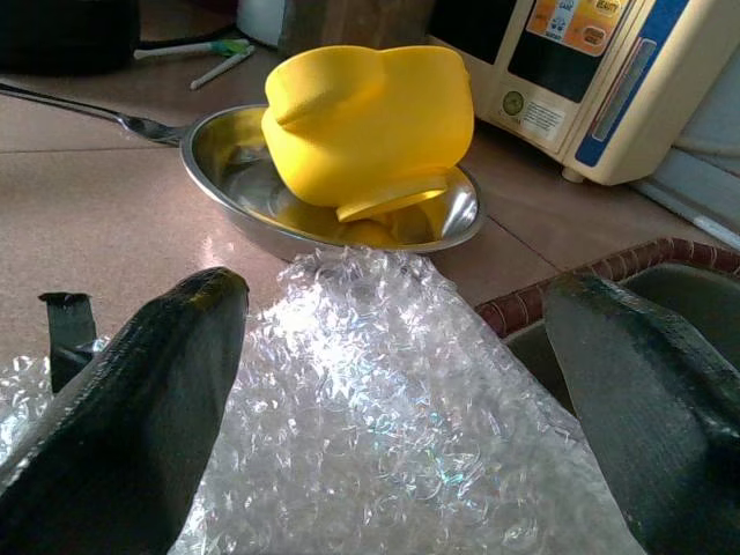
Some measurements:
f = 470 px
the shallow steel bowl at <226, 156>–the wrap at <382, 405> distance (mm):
183
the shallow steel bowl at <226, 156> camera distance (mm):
255
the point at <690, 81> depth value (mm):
319
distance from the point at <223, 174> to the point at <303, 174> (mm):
64
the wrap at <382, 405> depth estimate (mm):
127
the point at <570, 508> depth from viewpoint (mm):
108
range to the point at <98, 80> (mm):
333
